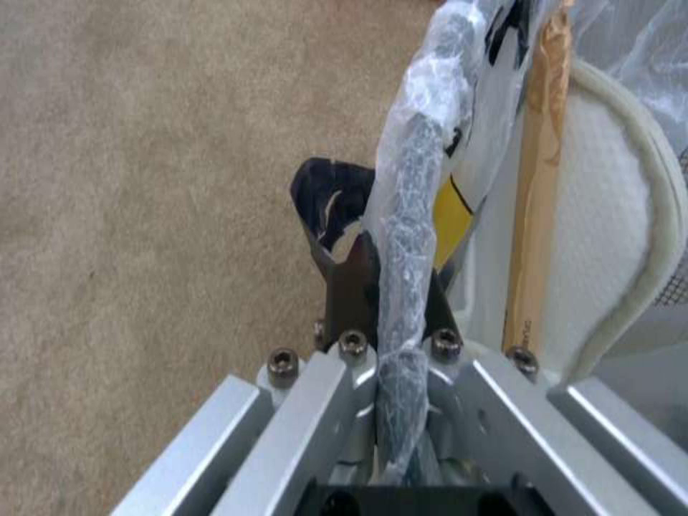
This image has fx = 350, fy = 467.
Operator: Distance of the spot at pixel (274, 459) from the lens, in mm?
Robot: That's 64 millimeters.
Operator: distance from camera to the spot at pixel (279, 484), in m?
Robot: 0.060 meters or so.
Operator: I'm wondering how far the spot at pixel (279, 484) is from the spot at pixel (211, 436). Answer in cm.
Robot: Roughly 1.9 centimeters.
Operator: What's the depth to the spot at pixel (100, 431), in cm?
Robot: I'd estimate 35.7 centimeters.
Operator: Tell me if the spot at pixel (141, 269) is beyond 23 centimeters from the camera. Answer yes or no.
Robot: Yes.
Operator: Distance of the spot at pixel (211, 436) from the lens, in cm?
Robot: Estimated at 7.1 centimeters.
